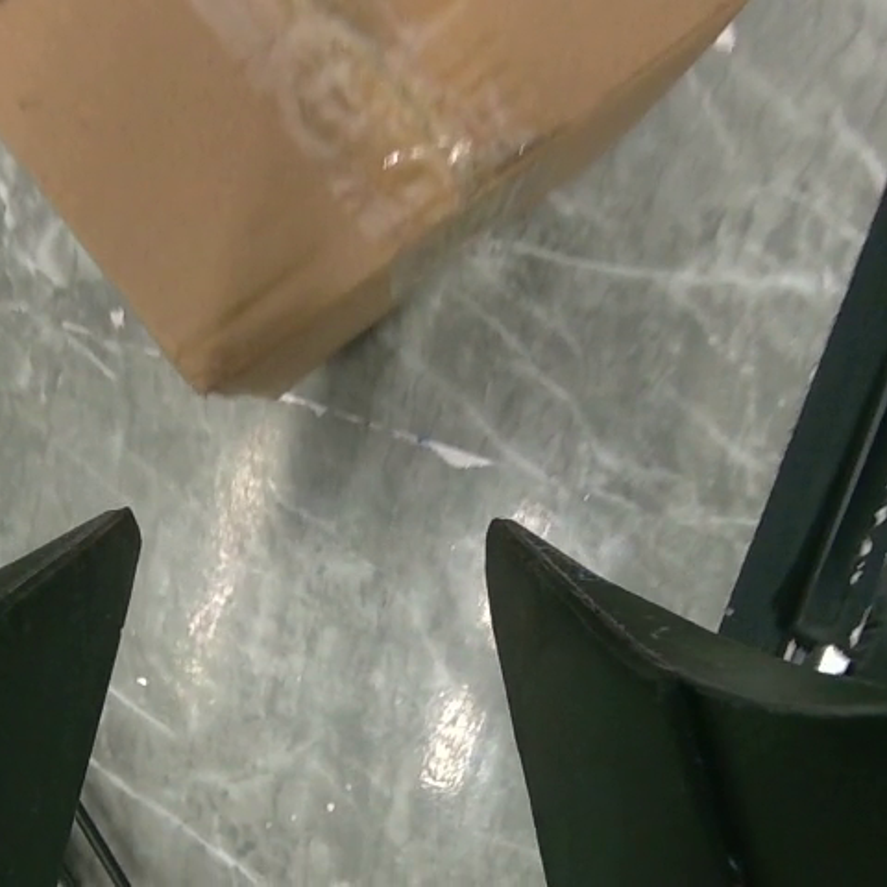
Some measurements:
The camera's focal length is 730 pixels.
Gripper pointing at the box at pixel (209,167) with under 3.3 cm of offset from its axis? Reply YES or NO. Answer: NO
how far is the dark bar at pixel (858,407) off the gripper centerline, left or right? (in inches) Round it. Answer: Right: 8 in
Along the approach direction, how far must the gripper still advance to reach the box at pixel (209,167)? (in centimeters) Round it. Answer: Approx. 8 cm
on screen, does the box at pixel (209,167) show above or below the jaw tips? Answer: Above
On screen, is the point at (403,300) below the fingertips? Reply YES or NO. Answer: NO
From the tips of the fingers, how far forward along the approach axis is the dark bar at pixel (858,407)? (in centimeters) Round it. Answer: Approx. 10 cm
